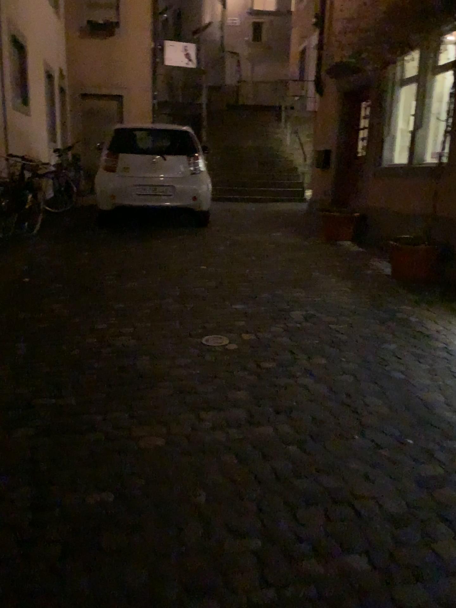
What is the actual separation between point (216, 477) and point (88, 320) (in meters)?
2.04

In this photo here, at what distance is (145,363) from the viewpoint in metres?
3.08

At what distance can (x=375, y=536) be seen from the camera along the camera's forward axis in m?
1.75

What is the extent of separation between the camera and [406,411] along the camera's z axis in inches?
100

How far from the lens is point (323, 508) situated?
189 cm

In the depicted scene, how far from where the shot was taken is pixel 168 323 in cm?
372

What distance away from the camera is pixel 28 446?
7.32ft

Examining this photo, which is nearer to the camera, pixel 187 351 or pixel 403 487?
pixel 403 487

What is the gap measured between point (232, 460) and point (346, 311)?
2121 millimetres

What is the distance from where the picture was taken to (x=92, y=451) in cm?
221

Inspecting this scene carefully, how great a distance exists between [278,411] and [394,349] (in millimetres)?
1151

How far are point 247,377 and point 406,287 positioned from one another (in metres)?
2.40

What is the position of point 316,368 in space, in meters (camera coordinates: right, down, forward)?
(0.53, 0.42, 3.02)

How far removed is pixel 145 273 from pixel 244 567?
11.8 ft

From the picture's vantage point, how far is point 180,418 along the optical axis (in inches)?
98.0

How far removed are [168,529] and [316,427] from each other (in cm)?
91

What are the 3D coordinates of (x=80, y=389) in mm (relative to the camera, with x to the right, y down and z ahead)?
(-801, 505, 2758)

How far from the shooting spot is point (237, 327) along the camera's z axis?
3.62m

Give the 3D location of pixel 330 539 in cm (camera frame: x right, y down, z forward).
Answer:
(36, 84, 175)
